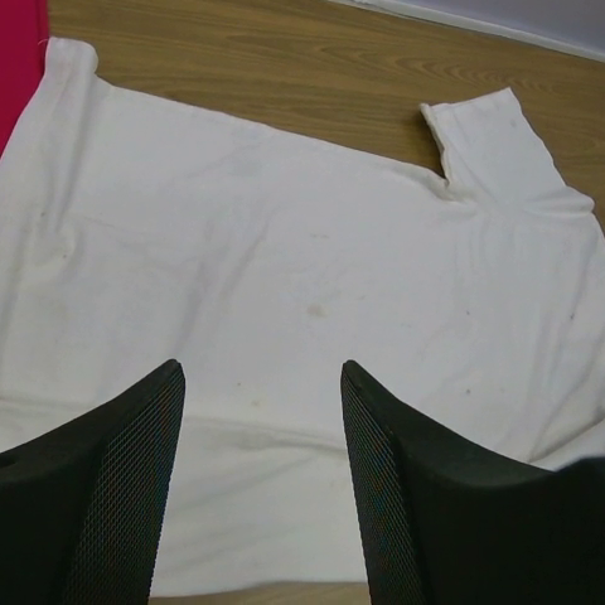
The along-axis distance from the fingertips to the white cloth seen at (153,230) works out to 0.21 meters.
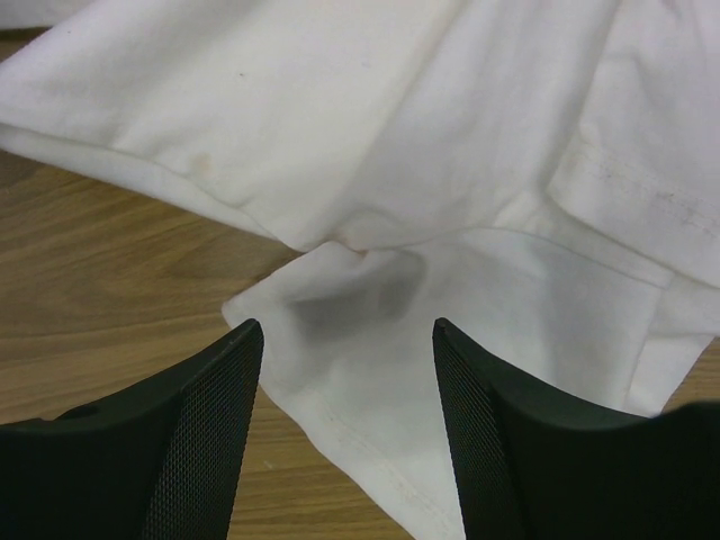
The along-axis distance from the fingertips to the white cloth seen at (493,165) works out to 0.06 meters.
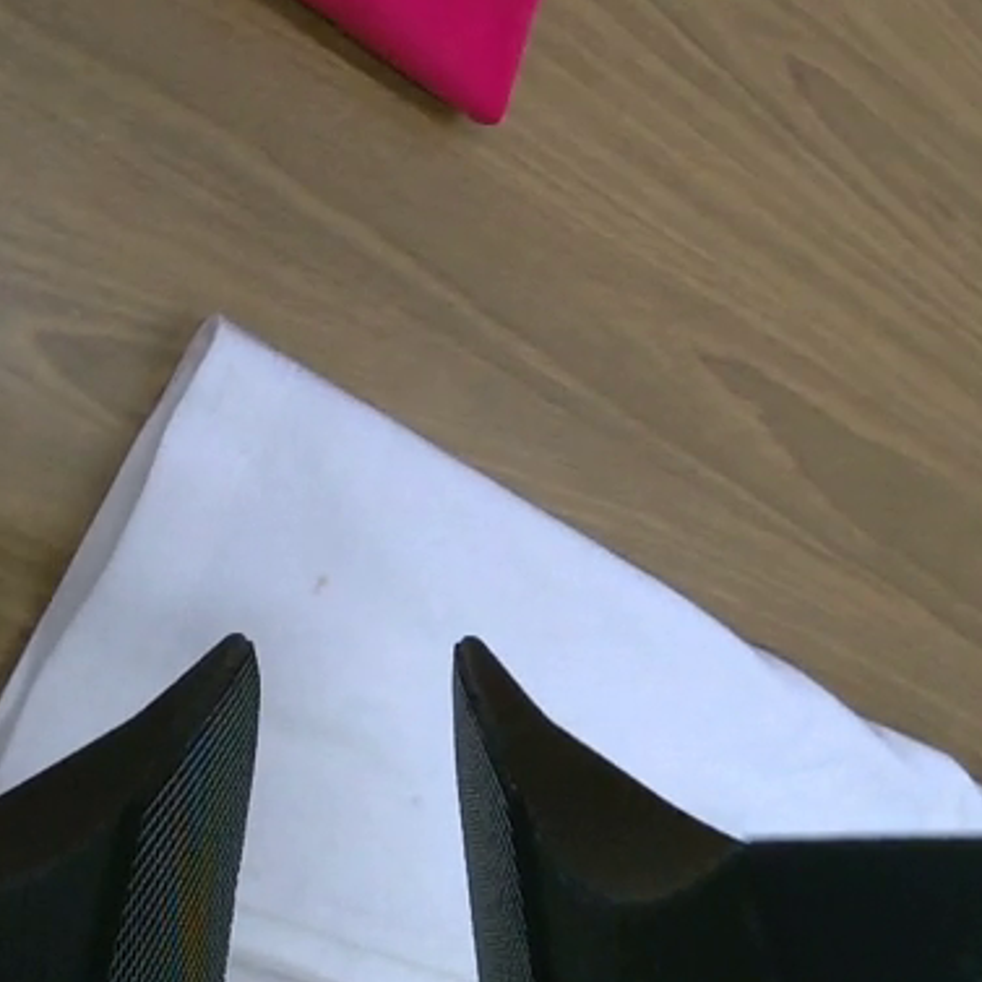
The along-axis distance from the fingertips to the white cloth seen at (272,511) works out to 0.07 meters.
